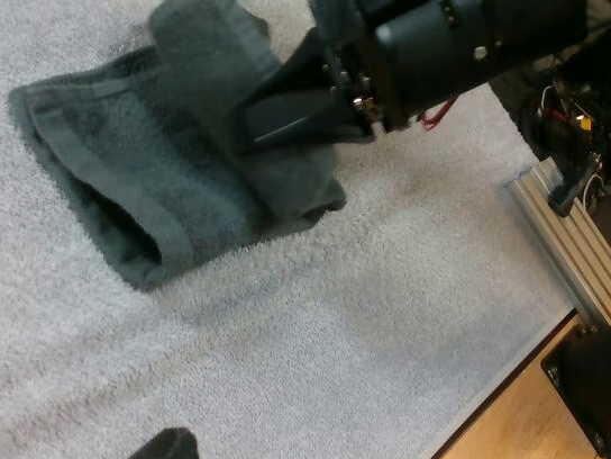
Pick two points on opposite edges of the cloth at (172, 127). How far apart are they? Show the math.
Physical span ≈ 13.2 cm
Edges: (130, 53), (239, 244)
Span in the image = √((239 − 130)² + (244 − 53)²) = 220 px
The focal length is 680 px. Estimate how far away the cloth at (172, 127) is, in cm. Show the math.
Depth = focal length × physical span / span in the image = 680 × 13.2 / 220 = 40.8 cm
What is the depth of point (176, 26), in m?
0.358
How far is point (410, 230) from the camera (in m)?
0.510
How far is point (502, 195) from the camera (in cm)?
59.5
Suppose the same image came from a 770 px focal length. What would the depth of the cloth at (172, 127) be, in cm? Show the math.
Depth = focal length × physical span / span in the image = 770 × 13.2 / 220 = 46.2 cm
